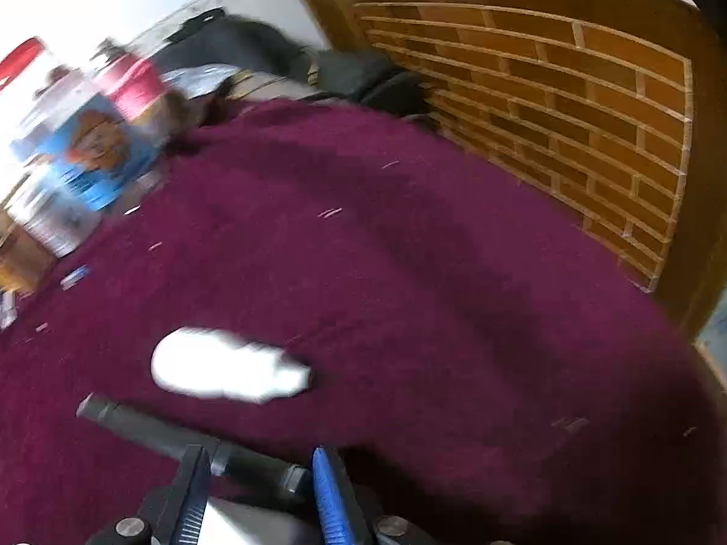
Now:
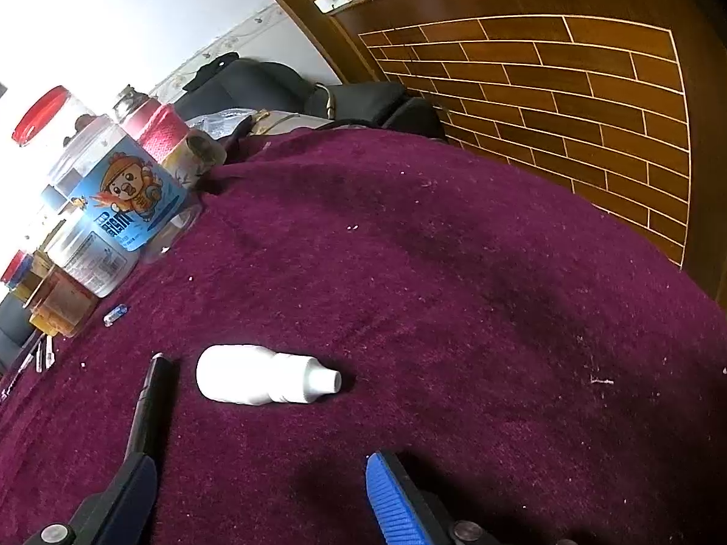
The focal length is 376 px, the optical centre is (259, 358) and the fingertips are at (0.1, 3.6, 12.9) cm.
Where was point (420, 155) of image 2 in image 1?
[404, 148]
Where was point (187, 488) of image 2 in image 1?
[137, 474]
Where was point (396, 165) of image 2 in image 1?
[378, 156]
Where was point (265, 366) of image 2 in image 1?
[228, 359]
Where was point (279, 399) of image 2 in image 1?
[233, 394]
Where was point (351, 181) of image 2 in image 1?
[330, 166]
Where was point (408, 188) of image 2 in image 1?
[388, 183]
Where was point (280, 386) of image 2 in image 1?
[240, 383]
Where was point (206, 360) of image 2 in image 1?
[166, 345]
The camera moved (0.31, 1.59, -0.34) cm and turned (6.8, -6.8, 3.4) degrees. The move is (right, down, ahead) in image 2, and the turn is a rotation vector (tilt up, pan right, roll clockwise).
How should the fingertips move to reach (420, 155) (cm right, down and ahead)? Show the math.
Match in image 1: (404, 148)
Lens distortion: noticeable, but triangulation still works here
With the camera's turn undone = (404, 148) rotated by (-6.8, 6.8, -3.4) degrees = (436, 185)
Parallax in y = 185 − 155 = 30 px
Pixels from centre = 185 − 358 = -173 px
Depth = (focal length × move down − pixels from centre × move ahead) / parallax = (376 × 1.59 − (-173) × (-0.34)) / 30 = (597.84 − 58.82) / 30 = 539.02 / 30 = 18.0 cm
Right of the camera ≈ 9.4 cm
Down from the camera ≈ -11.8 cm
Offset = (right, down, depth) − fingertips = (9.4, -11.8, 18.0) − (0.1, 3.6, 12.9) = (9.3, -15.4, 5.1) cm
Between the fingers? no
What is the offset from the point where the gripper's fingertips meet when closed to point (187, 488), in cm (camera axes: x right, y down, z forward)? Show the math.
Match in image 1: (137, 474)
Lens distortion: small
With the camera's turn undone = (137, 474) rotated by (-6.8, 6.8, -3.4) degrees = (189, 527)
Parallax in y = 527 − 488 = 39 px
Pixels from centre = 527 − 358 = 169 px
Depth = (focal length × move down − pixels from centre × move ahead) / parallax = (376 × 1.59 − 169 × (-0.34)) / 39 = (597.84 − (-57.46)) / 39 = 655.3 / 39 = 16.8 cm
Right of the camera ≈ -3.4 cm
Down from the camera ≈ 6.2 cm
Offset = (right, down, depth) − fingertips = (-3.4, 6.2, 16.8) − (0.1, 3.6, 12.9) = (-3.5, 2.6, 3.9) cm
Between the fingers? no
